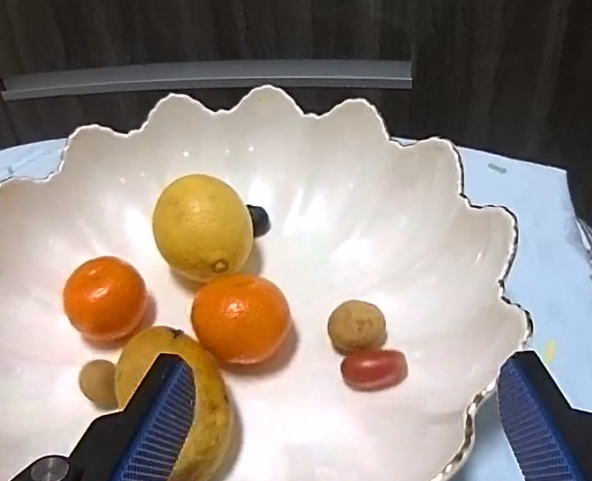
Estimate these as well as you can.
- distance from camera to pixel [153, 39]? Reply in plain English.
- Estimated at 24.7 inches.
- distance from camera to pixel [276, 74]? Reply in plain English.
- Estimated at 25.0 inches.
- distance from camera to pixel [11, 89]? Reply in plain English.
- Estimated at 27.5 inches.
